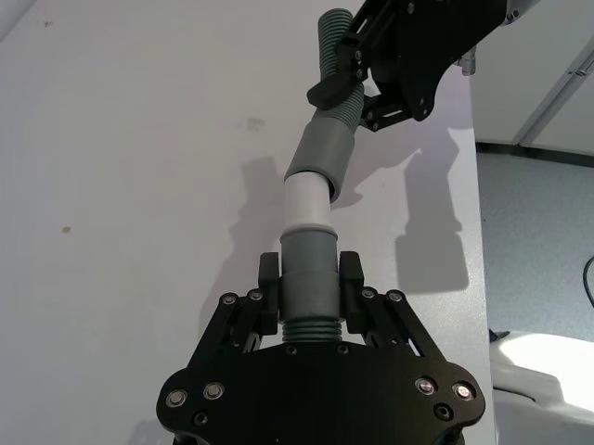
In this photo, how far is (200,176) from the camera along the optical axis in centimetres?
31.4

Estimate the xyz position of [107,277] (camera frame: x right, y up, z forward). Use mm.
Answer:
(-135, -39, 260)

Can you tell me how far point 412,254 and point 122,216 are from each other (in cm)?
22.3

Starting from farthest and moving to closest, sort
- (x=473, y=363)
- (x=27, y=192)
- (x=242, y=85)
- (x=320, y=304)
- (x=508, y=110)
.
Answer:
(x=508, y=110)
(x=242, y=85)
(x=27, y=192)
(x=473, y=363)
(x=320, y=304)

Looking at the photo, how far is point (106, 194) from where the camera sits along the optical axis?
11.70 inches

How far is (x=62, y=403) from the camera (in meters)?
0.215

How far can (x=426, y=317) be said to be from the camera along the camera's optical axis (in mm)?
236

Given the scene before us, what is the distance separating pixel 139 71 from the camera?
1.188ft

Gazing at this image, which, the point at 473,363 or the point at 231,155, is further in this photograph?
the point at 231,155

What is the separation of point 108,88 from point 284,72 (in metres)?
0.172

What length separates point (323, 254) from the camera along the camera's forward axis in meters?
0.167

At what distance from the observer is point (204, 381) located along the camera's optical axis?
117 mm

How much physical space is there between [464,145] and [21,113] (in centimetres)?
38.8

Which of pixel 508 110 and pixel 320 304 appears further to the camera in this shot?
pixel 508 110

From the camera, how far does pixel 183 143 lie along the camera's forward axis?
32.7 centimetres

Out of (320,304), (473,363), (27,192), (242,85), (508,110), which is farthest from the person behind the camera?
(508,110)

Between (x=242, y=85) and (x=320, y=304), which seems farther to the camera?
(x=242, y=85)

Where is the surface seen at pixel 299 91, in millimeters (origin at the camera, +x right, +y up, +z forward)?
(3, 132, 362)

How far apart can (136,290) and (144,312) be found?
0.059 feet

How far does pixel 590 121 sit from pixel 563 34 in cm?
25.6

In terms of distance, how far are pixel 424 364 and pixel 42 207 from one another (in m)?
0.295

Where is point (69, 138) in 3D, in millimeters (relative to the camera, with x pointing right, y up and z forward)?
(-201, 76, 321)

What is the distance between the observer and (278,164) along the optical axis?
0.322 metres
